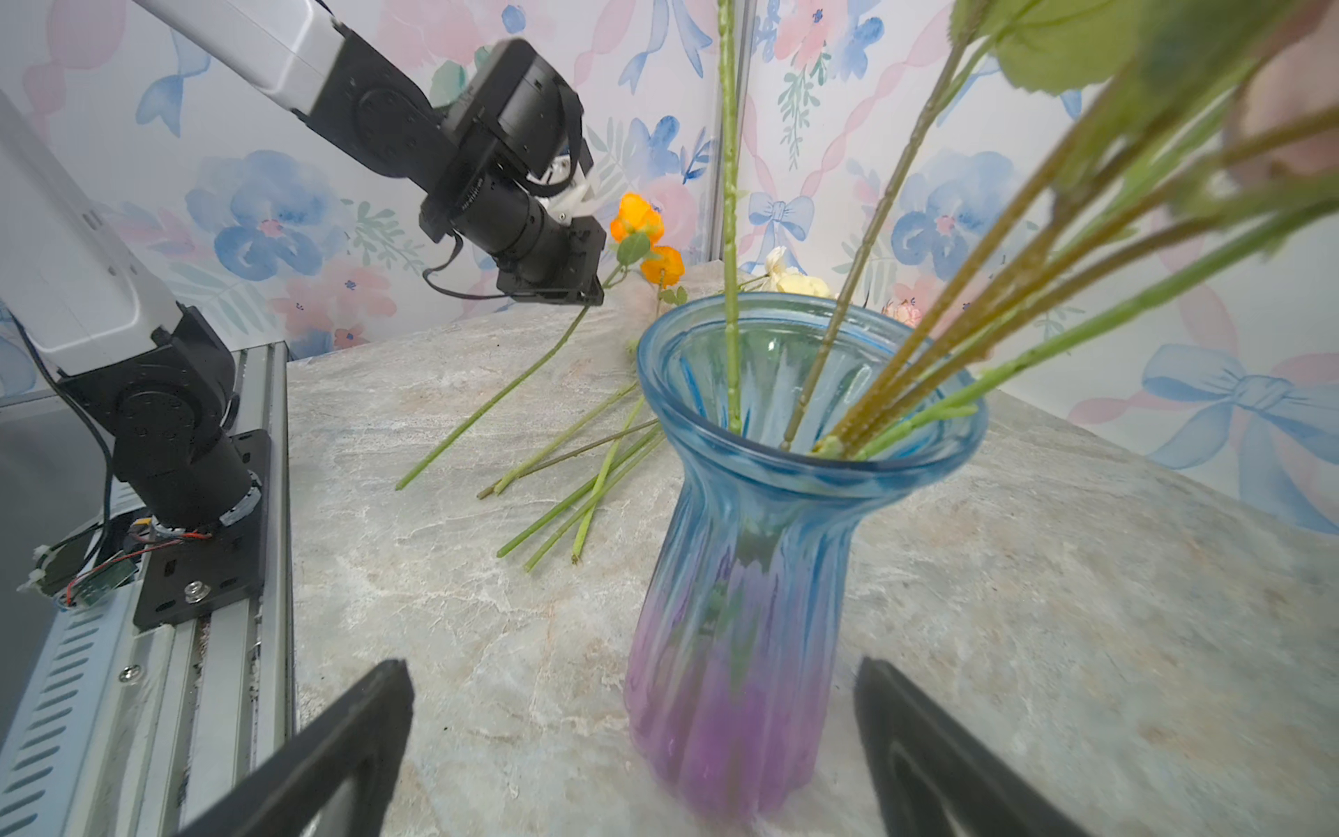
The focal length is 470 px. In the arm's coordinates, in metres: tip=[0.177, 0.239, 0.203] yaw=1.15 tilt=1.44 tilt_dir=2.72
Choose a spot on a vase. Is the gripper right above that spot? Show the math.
Vase: at (727, 687)
Going straight down, the gripper lands: below the image
Gap right in the image ≈ 0.042 m
Gap up in the image ≈ 0.051 m
Image right, in the arm's axes = (cos(yaw), sin(yaw)) = (cos(1.15), sin(1.15)) = (0.408, 0.913)
Image up, in the arm's axes = (-sin(yaw), cos(yaw)) = (-0.913, 0.408)
Move = gap right · image right + gap up · image up = 0.042 · (0.408, 0.913) + 0.051 · (-0.913, 0.408) = (-0.029, 0.059) m
New position = tip + move = (0.177, 0.239) + (-0.029, 0.059) = (0.148, 0.298) m
Length of the move = √((-0.029)² + 0.059²) = 0.066 m
Lined up (within 0.02 m)? 0.066 ≥ 0.02, so no
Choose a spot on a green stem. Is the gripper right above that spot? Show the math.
Green stem: at (611, 455)
Going straight down, the gripper lands: below the image
Gap right in the image ≈ -0.016 m
Gap up in the image ≈ 0.302 m
Image right, in the arm's axes = (cos(yaw), sin(yaw)) = (cos(1.15), sin(1.15)) = (0.408, 0.913)
Image up, in the arm's axes = (-sin(yaw), cos(yaw)) = (-0.913, 0.408)
Move = gap right · image right + gap up · image up = -0.016 · (0.408, 0.913) + 0.302 · (-0.913, 0.408) = (-0.282, 0.109) m
New position = tip + move = (0.177, 0.239) + (-0.282, 0.109) = (-0.105, 0.348) m
Length of the move = √((-0.282)² + 0.109²) = 0.302 m
Lined up (within 0.02 m)? 0.302 ≥ 0.02, so no
